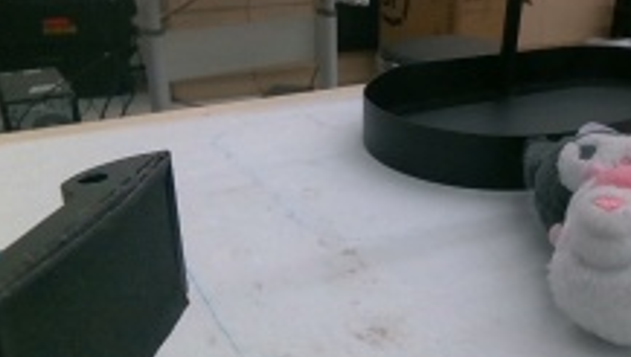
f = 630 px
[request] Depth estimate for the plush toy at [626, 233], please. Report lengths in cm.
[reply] 17.4
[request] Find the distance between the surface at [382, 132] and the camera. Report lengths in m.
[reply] 0.341
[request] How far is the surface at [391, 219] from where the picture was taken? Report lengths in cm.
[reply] 28.6
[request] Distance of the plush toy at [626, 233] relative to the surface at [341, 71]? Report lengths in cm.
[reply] 254.5
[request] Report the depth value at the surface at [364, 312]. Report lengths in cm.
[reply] 22.2
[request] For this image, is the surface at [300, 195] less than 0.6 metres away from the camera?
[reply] yes
